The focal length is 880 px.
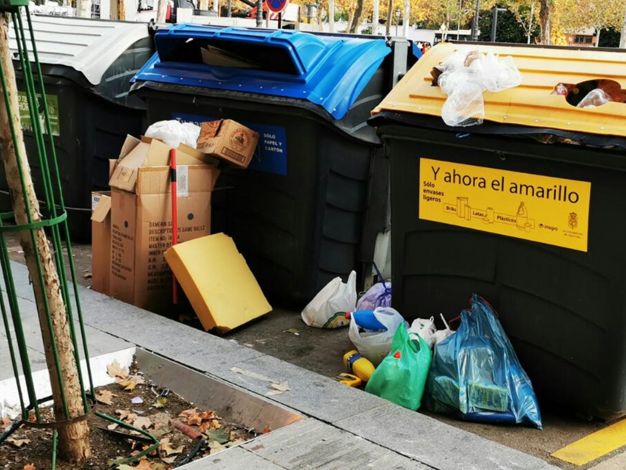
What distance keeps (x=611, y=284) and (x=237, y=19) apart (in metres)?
28.7

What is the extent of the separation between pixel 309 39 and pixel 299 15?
1818 inches

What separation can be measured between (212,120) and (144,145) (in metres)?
0.60

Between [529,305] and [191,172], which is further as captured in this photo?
[191,172]

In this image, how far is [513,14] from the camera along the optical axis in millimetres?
38571

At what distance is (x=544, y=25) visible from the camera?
16565 millimetres

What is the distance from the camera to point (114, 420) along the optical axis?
122 inches

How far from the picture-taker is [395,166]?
4292mm

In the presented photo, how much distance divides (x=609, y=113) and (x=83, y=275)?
12.4 ft

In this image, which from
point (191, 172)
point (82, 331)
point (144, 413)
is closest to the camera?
point (82, 331)

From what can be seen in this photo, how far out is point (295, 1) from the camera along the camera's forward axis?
4629 cm

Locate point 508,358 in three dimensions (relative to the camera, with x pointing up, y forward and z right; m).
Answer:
(-0.54, 3.81, 0.85)

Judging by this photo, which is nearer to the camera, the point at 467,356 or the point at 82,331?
the point at 82,331

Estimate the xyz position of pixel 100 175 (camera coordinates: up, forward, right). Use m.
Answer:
(0.44, 6.70, -1.59)

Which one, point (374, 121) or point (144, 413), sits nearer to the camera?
point (144, 413)

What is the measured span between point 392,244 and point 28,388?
2.05 metres

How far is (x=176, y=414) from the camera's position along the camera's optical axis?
3532 mm

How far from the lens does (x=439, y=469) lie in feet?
9.75

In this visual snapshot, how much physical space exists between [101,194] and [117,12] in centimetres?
1095

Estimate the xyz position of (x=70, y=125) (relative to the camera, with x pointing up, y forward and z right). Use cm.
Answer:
(81, 659, -178)

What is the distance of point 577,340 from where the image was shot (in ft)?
12.1

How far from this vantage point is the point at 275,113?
16.8ft

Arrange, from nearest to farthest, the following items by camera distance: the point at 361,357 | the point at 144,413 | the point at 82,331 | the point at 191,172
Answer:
the point at 82,331, the point at 144,413, the point at 361,357, the point at 191,172
